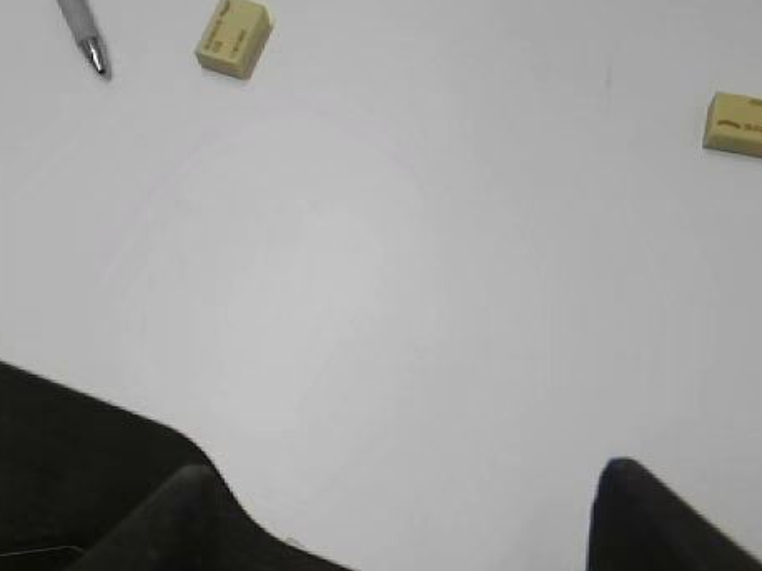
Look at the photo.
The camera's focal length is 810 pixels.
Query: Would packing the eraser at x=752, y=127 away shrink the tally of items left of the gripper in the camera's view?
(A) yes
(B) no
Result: (B)
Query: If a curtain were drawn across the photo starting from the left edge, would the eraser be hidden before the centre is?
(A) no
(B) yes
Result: (A)
